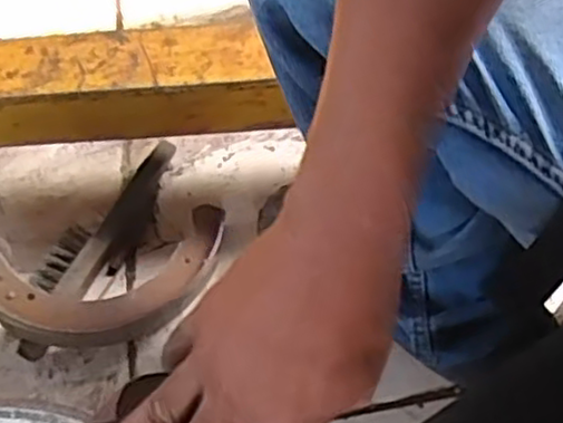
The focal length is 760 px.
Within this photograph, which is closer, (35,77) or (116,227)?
(35,77)

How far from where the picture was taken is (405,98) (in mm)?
301

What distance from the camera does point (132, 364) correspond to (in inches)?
27.54

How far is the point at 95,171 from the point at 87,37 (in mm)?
185

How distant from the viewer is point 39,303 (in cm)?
68.5

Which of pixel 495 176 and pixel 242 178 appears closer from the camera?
pixel 495 176

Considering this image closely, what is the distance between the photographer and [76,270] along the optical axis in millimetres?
713

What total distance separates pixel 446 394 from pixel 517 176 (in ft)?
1.08

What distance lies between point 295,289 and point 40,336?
0.43m

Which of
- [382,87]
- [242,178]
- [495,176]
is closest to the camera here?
[382,87]

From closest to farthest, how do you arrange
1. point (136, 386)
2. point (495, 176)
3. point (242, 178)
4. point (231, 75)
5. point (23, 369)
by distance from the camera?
point (136, 386) → point (495, 176) → point (231, 75) → point (23, 369) → point (242, 178)

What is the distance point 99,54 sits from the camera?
2.149 feet

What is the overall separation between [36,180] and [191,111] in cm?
23.8

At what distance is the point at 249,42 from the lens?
2.119ft

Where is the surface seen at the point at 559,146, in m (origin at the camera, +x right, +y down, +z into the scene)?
(0.136, -0.032, 0.367)

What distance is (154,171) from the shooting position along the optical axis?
2.567 feet

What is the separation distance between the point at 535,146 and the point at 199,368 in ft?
0.63

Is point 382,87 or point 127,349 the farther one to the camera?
point 127,349

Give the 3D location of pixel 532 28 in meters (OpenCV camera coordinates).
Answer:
(0.125, -0.091, 0.369)

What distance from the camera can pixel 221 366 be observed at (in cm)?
31.8

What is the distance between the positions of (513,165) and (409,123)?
0.326 ft

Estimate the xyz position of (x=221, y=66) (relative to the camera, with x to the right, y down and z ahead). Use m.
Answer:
(-0.050, -0.120, 0.632)

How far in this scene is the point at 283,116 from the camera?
2.180 ft
